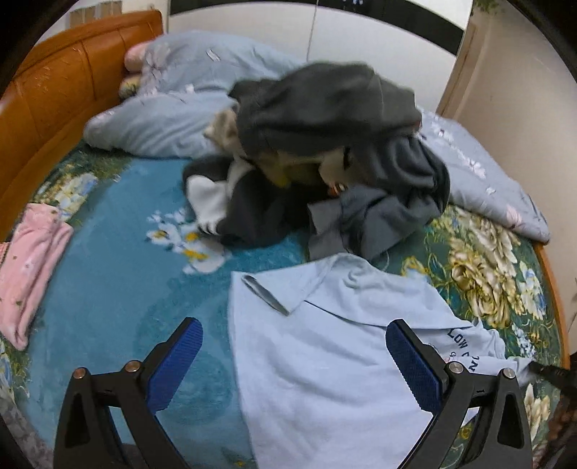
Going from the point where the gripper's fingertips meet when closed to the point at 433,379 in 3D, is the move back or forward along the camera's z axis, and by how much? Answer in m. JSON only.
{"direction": "back", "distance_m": 0.071}

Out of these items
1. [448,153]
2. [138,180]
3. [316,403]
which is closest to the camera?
[316,403]

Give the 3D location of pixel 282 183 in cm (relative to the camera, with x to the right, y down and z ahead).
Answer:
(-1.5, -11.3, 34.5)

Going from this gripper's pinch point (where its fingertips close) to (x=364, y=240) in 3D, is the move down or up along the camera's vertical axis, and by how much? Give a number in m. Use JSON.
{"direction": "up", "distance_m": 0.053}

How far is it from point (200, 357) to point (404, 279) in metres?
0.32

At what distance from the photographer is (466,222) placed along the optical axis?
0.45 meters

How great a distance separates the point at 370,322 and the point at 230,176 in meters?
0.32

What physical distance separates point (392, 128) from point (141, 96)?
62.5 cm

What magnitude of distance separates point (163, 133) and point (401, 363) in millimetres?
622

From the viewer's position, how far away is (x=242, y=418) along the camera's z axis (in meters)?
0.20

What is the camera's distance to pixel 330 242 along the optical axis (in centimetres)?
32.9

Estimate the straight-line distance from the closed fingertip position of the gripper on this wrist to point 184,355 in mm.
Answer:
67

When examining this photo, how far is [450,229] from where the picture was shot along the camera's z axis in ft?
1.39

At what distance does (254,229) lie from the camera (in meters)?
0.32

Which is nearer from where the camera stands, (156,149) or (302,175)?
(302,175)

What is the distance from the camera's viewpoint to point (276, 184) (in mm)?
348

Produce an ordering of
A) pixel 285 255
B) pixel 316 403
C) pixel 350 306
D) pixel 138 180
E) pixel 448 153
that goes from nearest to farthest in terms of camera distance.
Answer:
pixel 316 403 < pixel 350 306 < pixel 285 255 < pixel 138 180 < pixel 448 153

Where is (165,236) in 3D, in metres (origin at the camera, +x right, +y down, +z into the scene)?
(-0.219, -0.029, 0.342)

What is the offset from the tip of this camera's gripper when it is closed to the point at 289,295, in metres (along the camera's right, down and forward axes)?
(-0.002, 0.021, 0.159)

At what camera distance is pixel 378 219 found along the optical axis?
30.0 centimetres

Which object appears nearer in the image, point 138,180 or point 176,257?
point 176,257

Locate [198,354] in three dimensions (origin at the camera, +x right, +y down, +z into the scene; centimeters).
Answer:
(-11.8, 12.9, 24.5)

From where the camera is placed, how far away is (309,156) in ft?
0.90

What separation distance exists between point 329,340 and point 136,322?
27.4 centimetres

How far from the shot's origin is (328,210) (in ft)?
1.01

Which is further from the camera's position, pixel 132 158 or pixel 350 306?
pixel 132 158

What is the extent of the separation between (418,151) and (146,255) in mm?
470
